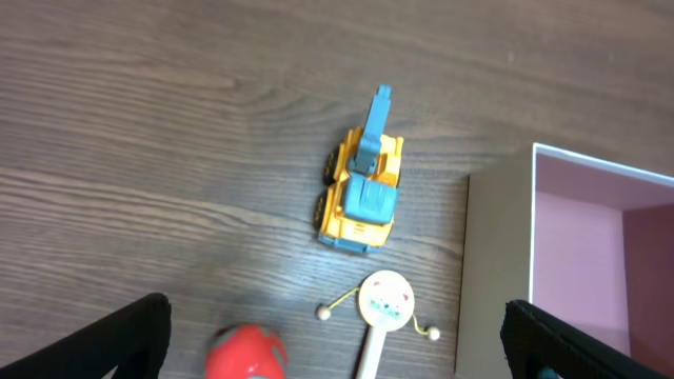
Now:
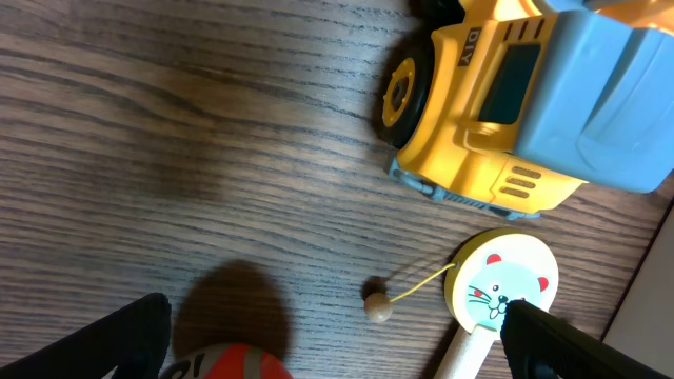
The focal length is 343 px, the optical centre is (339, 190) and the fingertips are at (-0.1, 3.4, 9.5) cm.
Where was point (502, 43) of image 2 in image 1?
[341, 186]
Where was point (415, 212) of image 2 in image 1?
[337, 264]
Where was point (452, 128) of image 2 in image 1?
[332, 213]
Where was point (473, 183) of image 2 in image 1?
[344, 231]
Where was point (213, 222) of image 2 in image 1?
[244, 270]
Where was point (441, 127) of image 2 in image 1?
[330, 214]
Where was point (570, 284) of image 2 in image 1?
[426, 303]
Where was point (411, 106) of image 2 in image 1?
[321, 211]
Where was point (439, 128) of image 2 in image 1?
[329, 214]
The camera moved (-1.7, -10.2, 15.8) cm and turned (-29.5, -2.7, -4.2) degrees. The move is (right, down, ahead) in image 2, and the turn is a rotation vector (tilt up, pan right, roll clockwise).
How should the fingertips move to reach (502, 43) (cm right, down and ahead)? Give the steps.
In image 1: (341, 186)
Lens distortion: small
Without the rotation = (341, 186) rotated by (29.5, 2.7, 4.2) degrees = (367, -9)
Parallax in x = 367 - 502 = -135 px
Pixels from centre = 367 - 339 = 28 px
Depth = (focal length * move right - pixels from centre * move ahead) / parallax = (343 * (-1.7) - 28 * 15.8) / (-135) = (-583.1 - 442.4) / (-135) = -1025.5 / (-135) = 7.6 cm
Right of the camera = (x - centre x) * depth / focal length = (502 - 339) * 7.6 / 343 = 3.6 cm
Down from the camera = (y - centre y) * depth / focal length = (43 - 190) * 7.6 / 343 = -3.3 cm
Offset = (right, down, depth) - fingertips = (3.6, -3.3, 7.6) - (-0.1, 3.4, 9.5) = (3.7, -6.7, -1.9) cm
Between the fingers? no
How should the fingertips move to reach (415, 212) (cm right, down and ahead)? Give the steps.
In image 1: (337, 264)
Lens distortion: small
Without the rotation = (337, 264) rotated by (29.5, 2.7, 4.2) degrees = (355, 83)
Parallax in y = 83 - 212 = -129 px
Pixels from centre = 83 - 190 = -107 px
Depth = (focal length * move down - pixels from centre * move ahead) / parallax = (343 * (-10.2) - (-107) * 15.8) / (-129) = (-3498.6 - (-1690.6)) / (-129) = -1808 / (-129) = 14.0 cm
Right of the camera = (x - centre x) * depth / focal length = (415 - 339) * 14.0 / 343 = 3.1 cm
Down from the camera = (y - centre y) * depth / focal length = (212 - 190) * 14.0 / 343 = 0.9 cm
Offset = (right, down, depth) - fingertips = (3.1, 0.9, 14.0) - (-0.1, 3.4, 9.5) = (3.2, -2.5, 4.5) cm
Between the fingers? no
